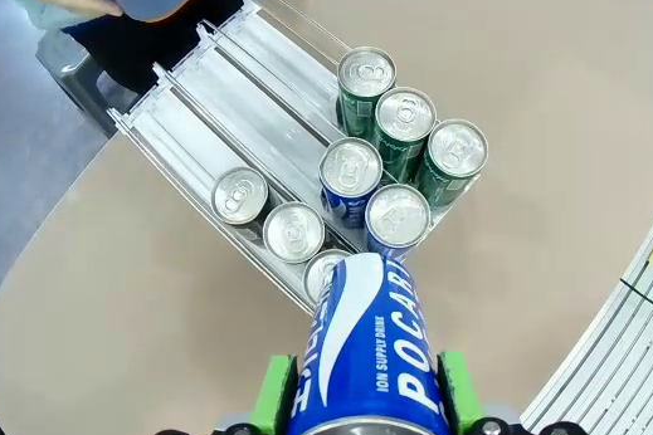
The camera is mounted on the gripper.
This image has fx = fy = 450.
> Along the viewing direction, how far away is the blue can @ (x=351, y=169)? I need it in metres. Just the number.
0.366
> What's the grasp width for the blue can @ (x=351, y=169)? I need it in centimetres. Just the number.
4.8
